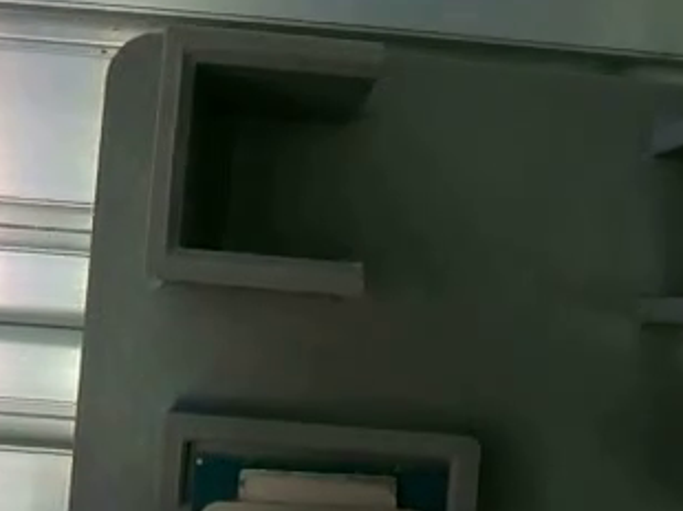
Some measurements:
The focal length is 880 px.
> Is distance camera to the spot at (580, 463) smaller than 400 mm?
Yes.
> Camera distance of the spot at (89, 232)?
170 mm.
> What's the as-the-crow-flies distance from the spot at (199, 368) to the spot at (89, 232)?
35 mm.
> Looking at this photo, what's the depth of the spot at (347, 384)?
168 mm.
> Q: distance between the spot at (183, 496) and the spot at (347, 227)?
59 mm.
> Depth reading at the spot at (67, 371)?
169 mm.
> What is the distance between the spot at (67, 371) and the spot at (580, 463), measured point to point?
102 mm.
